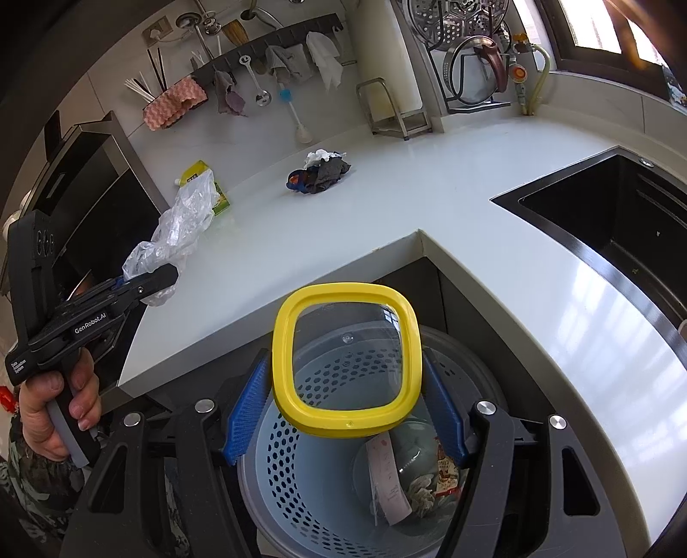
which is deeper pixel (560, 315) or pixel (359, 205)
=> Pixel (359, 205)
For this image, determine the depth of pixel (435, 77). (in inches)
=> 16.5 inches
Depth-wise, which is further back, pixel (371, 82) or pixel (423, 454)?
=> Pixel (371, 82)
Pixel (209, 165) from pixel (423, 454), distance in inches?
=> 34.4 inches
